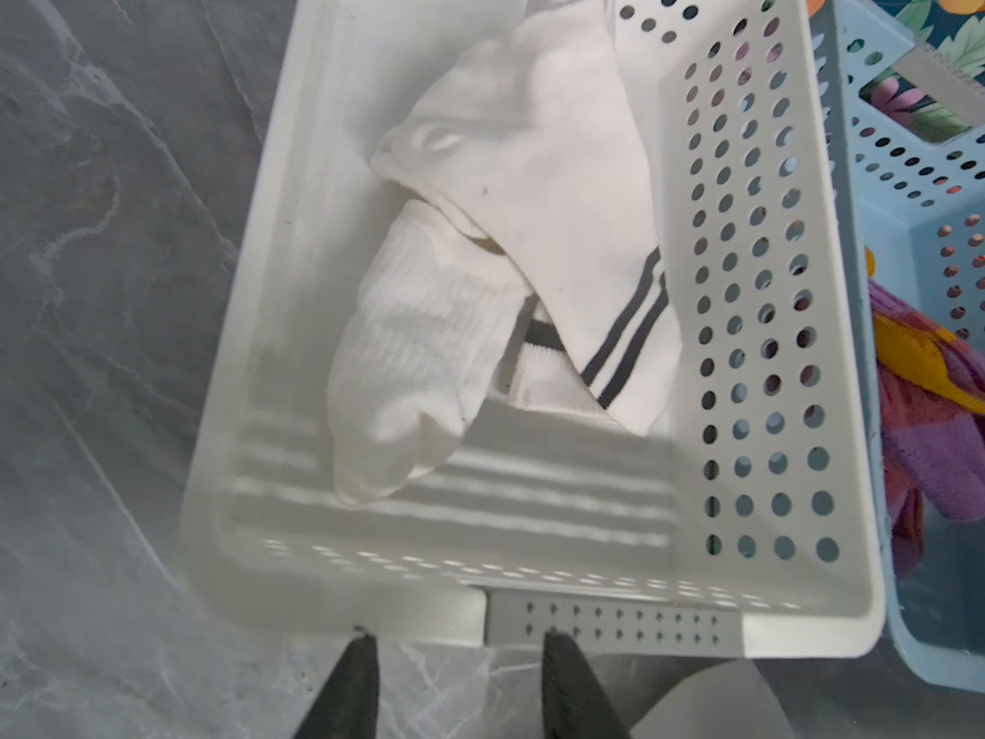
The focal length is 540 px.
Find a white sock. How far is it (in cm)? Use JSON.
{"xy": [444, 293], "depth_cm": 19.6}
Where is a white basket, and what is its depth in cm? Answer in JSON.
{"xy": [558, 525], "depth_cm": 22.4}
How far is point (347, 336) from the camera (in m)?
0.178
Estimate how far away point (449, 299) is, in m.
0.196
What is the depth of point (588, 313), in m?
0.212
